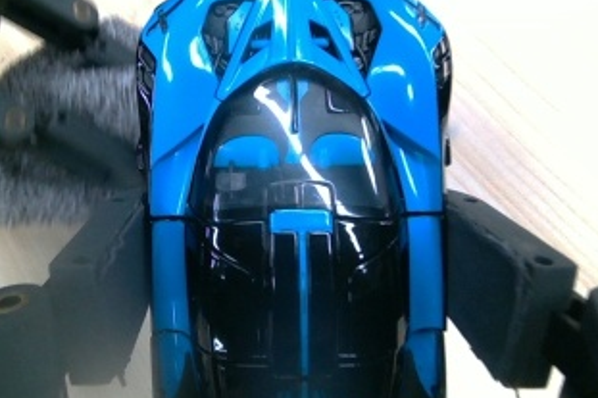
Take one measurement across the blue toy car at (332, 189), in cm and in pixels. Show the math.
Actual size ≈ 5.5 cm
Edges: (150, 189), (443, 189)
Apparent size = 443 - 150 = 293 px
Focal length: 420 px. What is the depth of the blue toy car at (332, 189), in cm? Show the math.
Depth = focal length × actual size / apparent size = 420 × 5.5 / 293 = 7.9 cm
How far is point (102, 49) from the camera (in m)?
0.131
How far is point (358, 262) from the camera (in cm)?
7.2
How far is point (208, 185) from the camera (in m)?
0.077
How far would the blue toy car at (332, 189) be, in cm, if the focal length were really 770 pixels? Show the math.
Depth = focal length × actual size / apparent size = 770 × 5.5 / 293 = 14.5 cm
